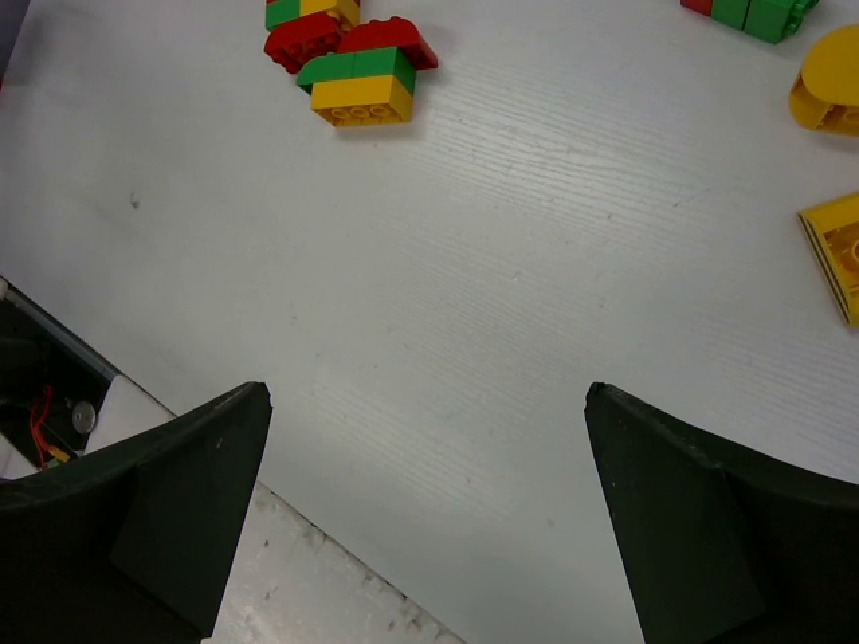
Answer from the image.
(1) what side of the gripper is the yellow brick at (377, 99) on, horizontally speaking, in this image?
Solution: left
(2) Is my hand over to the left of the green brick at (385, 61)?
Solution: No.
